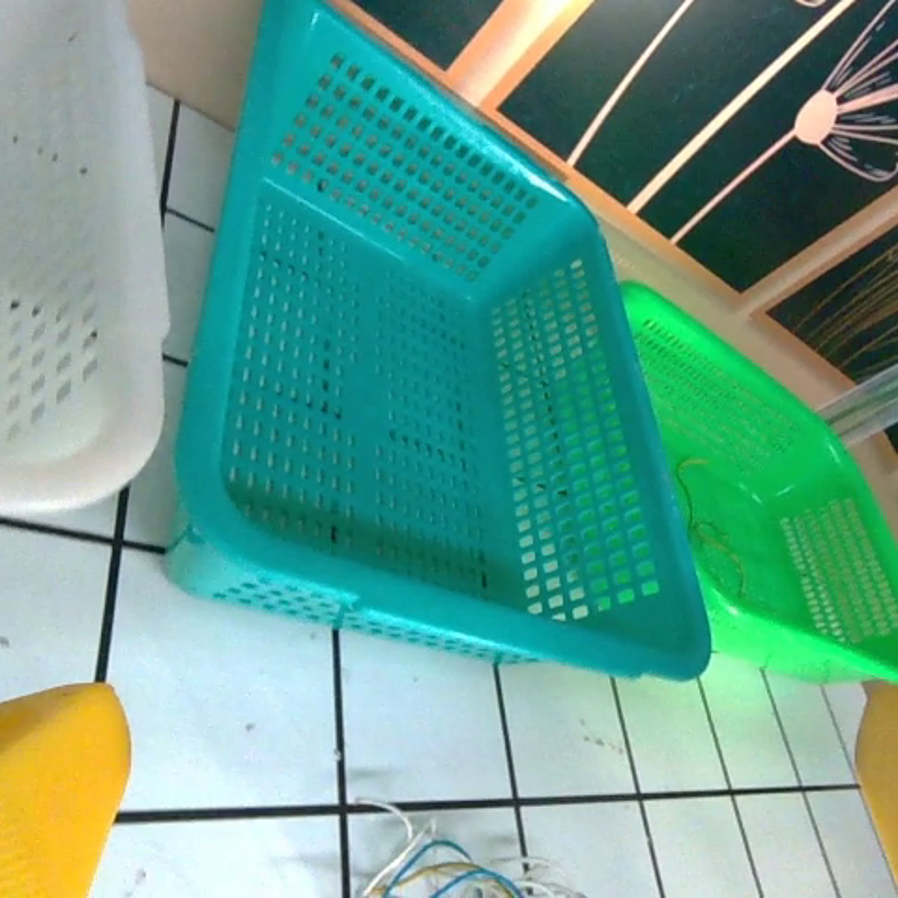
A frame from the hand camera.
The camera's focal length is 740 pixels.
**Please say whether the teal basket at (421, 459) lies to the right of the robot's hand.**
No

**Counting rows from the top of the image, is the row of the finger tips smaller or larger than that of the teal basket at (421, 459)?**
Larger

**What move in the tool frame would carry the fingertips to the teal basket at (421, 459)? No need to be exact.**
4 cm to the left, then 12 cm down, then 32 cm forward

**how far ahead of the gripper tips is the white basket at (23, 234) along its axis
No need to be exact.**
19 cm

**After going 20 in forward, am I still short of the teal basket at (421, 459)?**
No

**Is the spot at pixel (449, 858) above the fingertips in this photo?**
No

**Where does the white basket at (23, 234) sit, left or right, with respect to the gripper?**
Left

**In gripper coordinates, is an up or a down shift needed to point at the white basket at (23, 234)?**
Up

